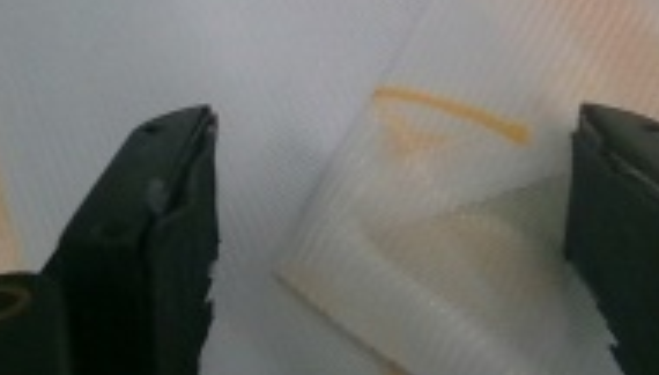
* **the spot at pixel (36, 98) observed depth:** 120 mm.
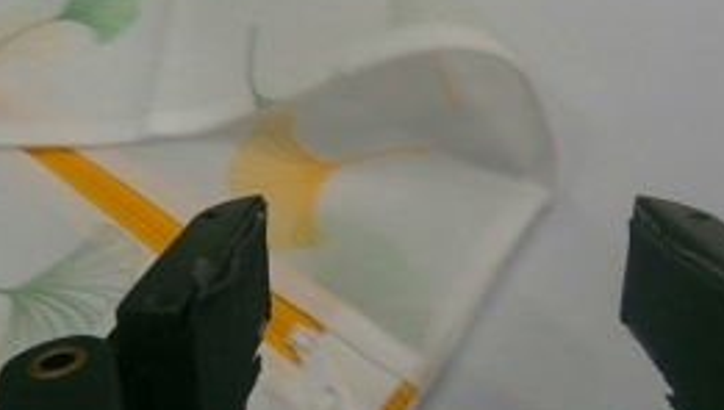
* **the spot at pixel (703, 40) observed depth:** 202 mm.
